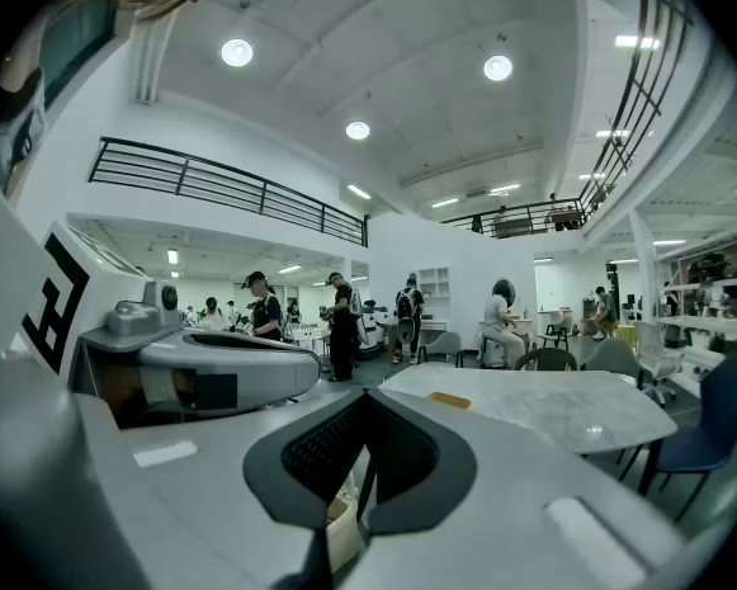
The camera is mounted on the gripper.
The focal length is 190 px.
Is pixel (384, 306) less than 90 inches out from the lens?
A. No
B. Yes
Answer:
A
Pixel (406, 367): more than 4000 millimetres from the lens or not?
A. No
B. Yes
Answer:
A
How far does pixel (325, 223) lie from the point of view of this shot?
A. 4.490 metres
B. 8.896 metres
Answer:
A
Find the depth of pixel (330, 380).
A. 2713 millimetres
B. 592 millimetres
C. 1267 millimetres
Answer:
A
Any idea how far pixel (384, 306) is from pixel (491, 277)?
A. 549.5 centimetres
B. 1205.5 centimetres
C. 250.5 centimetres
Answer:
C
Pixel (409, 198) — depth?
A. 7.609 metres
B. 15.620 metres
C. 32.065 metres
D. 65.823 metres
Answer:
A
